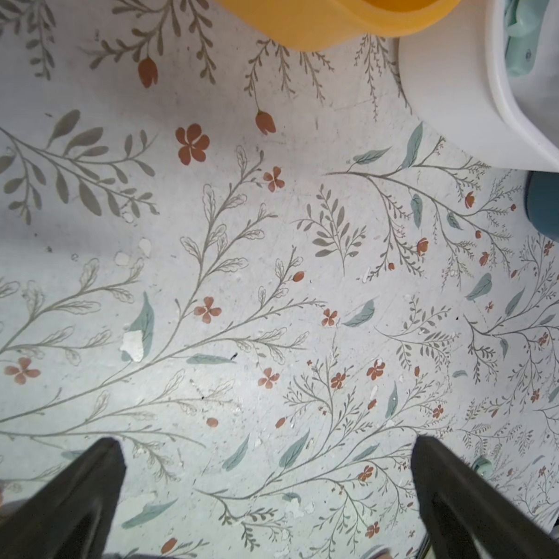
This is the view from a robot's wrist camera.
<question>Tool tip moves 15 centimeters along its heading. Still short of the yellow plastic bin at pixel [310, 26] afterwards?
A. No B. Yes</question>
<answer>A</answer>
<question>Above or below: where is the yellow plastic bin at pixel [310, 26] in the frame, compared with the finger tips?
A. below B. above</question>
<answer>B</answer>
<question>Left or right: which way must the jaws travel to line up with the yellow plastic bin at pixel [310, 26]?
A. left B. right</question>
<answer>B</answer>
